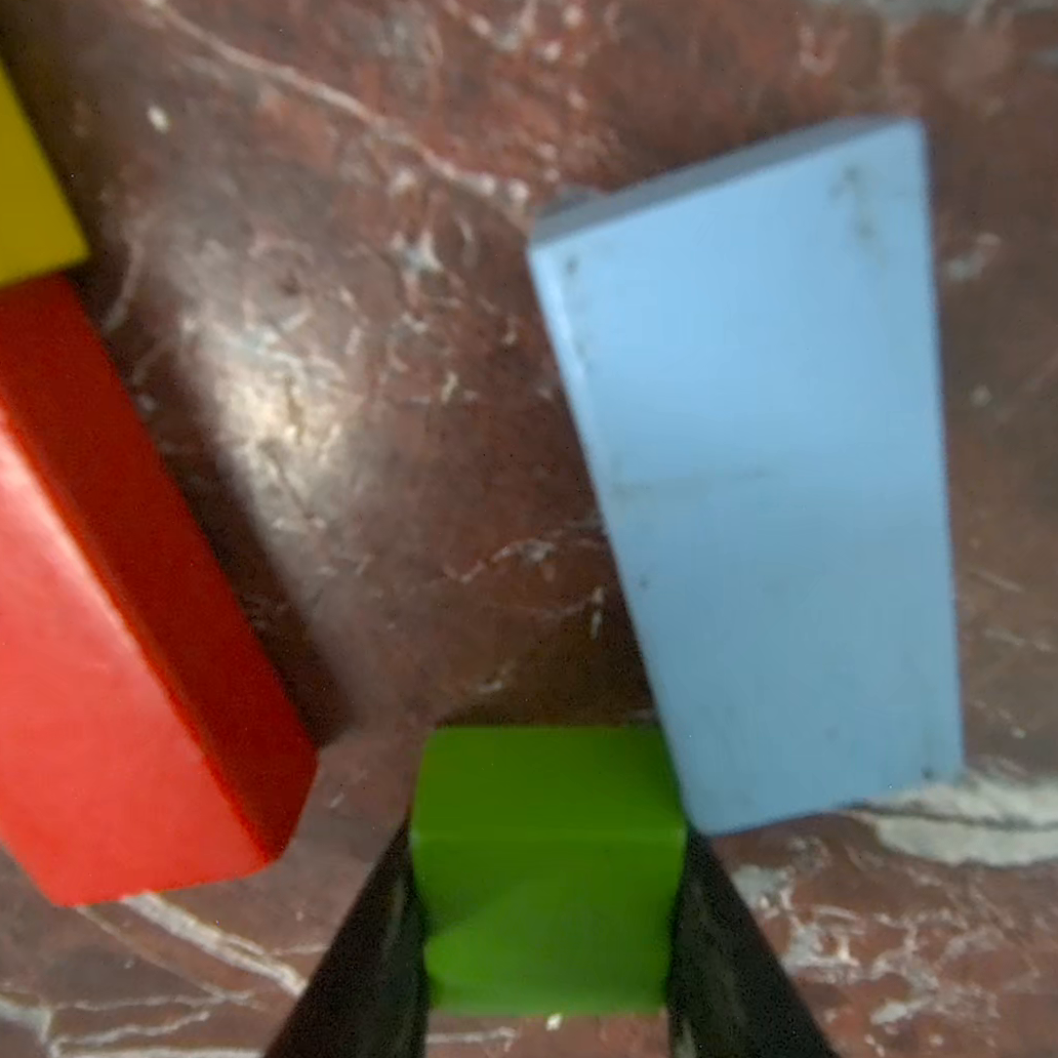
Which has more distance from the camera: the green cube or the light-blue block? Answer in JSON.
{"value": "green cube"}
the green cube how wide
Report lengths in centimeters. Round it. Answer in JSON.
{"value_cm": 3}
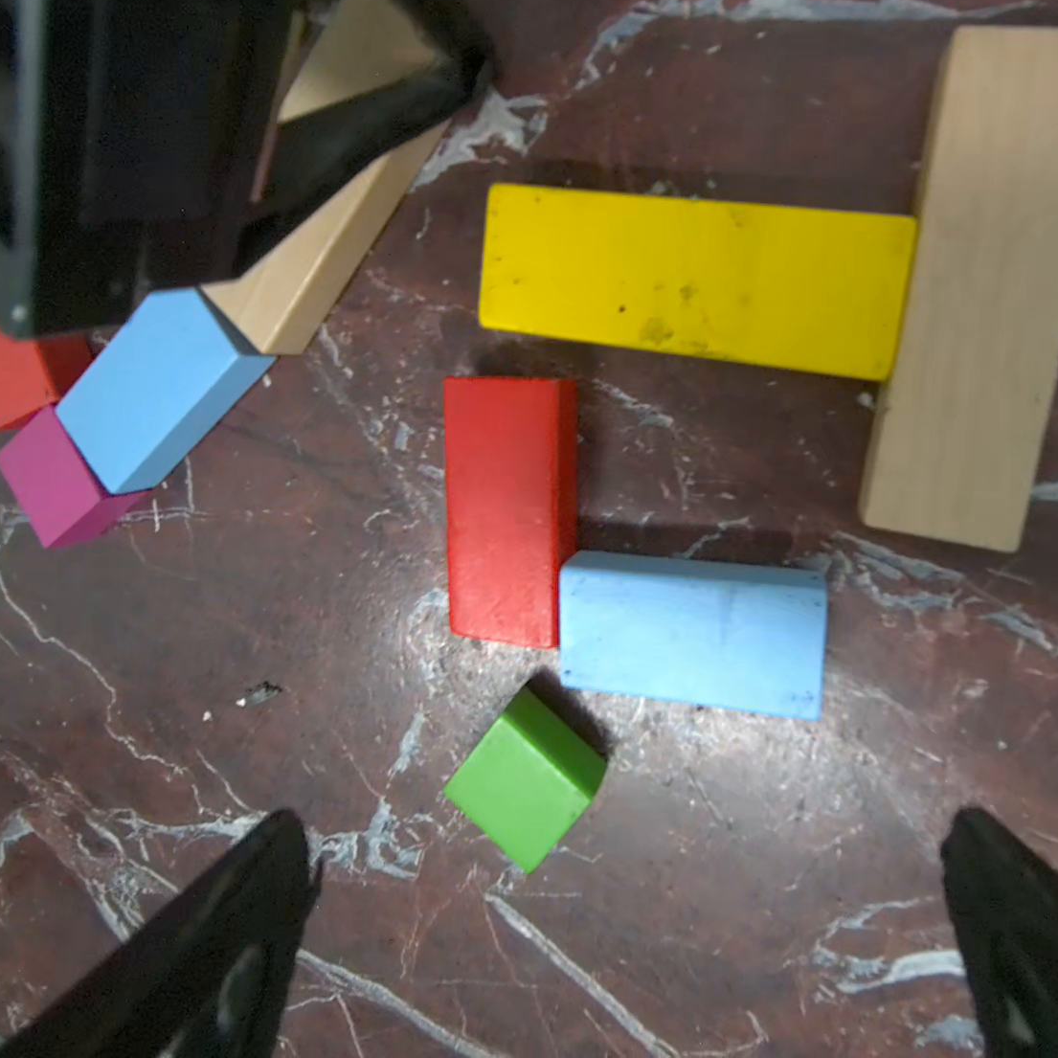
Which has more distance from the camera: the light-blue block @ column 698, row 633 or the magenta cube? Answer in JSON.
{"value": "magenta cube"}
